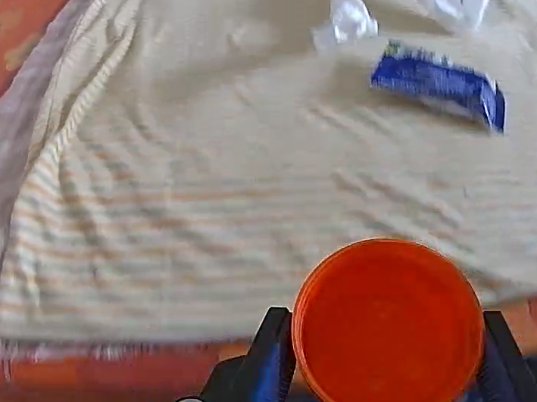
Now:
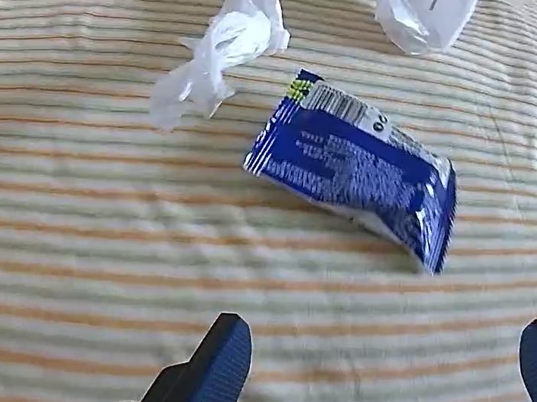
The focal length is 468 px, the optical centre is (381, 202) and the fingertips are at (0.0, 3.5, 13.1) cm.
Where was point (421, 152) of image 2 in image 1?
[474, 71]
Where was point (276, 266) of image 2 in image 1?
[399, 133]
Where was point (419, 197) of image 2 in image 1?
[478, 90]
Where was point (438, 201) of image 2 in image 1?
[491, 94]
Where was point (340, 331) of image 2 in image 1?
[446, 162]
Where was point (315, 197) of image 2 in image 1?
[416, 94]
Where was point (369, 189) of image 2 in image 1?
[447, 87]
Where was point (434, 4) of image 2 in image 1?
out of view
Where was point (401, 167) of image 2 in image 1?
[463, 76]
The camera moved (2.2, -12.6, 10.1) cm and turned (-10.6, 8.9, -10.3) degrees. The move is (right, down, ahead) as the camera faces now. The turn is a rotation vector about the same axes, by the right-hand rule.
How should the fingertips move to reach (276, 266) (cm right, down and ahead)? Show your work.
Match in image 1: (399, 133)
Lens distortion: small
Without the rotation = (399, 133) rotated by (10.6, -8.9, 10.3) degrees = (346, 39)
Disparity in y = 39 − 266 = -227 px
Pixels from centre = 39 − 202 = -163 px
Depth = (focal length × move down − pixels from centre × move ahead) ÷ disparity = (468 × (-12.6) − (-163) × 10.1) ÷ (-227) = (-5896.8 − (-1646.3)) ÷ (-227) = -4250.5 ÷ (-227) = 18.7 cm
Right of the camera = (x − centre x) × depth ÷ focal length = (276 − 381) × 18.7 ÷ 468 = -4.2 cm
Down from the camera = (y − centre y) × depth ÷ focal length = (266 − 202) × 18.7 ÷ 468 = 2.6 cm
Offset = (right, down, depth) − fingertips = (-4.2, 2.6, 18.7) − (0.0, 3.5, 13.1) = (-4.2, -0.9, 5.6) cm
Would the fingertips close on that exact spot? no
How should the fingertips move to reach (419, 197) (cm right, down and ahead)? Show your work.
Match in image 1: (478, 90)
Lens distortion: small
Without the rotation = (478, 90) rotated by (10.6, -8.9, 10.3) degrees = (435, 11)
Disparity in y = 11 − 197 = -186 px
Pixels from centre = 11 − 202 = -191 px
Depth = (focal length × move down − pixels from centre × move ahead) ÷ disparity = (468 × (-12.6) − (-191) × 10.1) ÷ (-186) = (-5896.8 − (-1929.1)) ÷ (-186) = -3967.7 ÷ (-186) = 21.3 cm
Right of the camera = (x − centre x) × depth ÷ focal length = (419 − 381) × 21.3 ÷ 468 = 1.7 cm
Down from the camera = (y − centre y) × depth ÷ focal length = (197 − 202) × 21.3 ÷ 468 = -0.2 cm
Offset = (right, down, depth) − fingertips = (1.7, -0.2, 21.3) − (0.0, 3.5, 13.1) = (1.7, -3.7, 8.2) cm
Would the fingertips close on that exact spot? no
